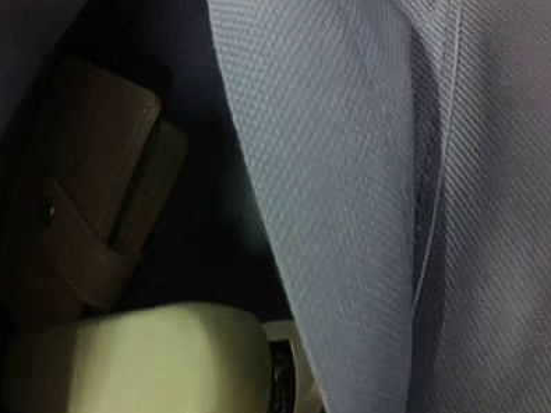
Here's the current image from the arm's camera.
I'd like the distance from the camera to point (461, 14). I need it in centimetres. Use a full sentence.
Measured from the camera, point (461, 14) is 8.0 cm away.
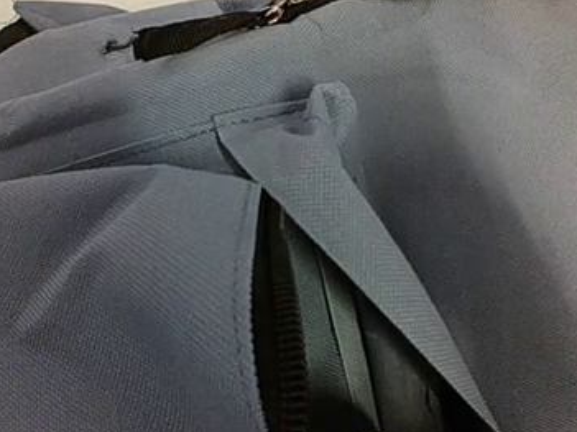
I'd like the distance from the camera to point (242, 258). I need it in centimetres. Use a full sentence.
Measured from the camera, point (242, 258) is 12.6 cm away.
